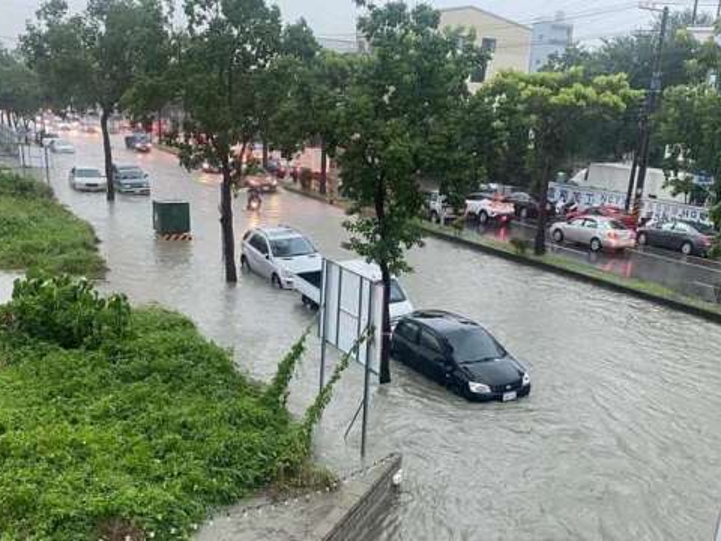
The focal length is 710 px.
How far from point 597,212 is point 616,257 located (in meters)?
6.81

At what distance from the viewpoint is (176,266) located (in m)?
23.3

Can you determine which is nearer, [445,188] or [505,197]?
[445,188]

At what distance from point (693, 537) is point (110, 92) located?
3024 cm

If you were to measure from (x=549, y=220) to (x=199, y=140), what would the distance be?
21.0 m

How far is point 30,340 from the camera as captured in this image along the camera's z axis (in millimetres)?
12963

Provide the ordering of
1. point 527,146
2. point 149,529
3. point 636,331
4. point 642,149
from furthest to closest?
point 642,149 > point 527,146 > point 636,331 > point 149,529

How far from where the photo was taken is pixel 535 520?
33.2 ft

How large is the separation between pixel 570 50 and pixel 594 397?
36345mm

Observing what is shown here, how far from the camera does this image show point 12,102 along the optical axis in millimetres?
61100

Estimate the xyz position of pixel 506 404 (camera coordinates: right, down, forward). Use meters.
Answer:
(2.83, 2.61, 13.91)

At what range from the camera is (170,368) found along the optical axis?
38.5 ft

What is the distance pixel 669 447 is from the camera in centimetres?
1256

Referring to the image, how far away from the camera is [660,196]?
125ft

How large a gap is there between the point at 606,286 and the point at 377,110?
13244 millimetres

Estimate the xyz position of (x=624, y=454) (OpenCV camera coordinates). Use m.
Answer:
(4.45, 3.11, 12.23)

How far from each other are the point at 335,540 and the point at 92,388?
4885 millimetres

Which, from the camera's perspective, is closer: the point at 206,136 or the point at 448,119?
the point at 448,119

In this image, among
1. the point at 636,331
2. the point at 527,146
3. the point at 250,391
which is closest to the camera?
the point at 250,391

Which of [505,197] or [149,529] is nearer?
[149,529]

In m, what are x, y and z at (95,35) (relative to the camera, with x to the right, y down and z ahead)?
(-12.11, -10.73, 31.82)

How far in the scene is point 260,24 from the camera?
63.4ft

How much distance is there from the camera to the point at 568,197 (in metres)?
40.3
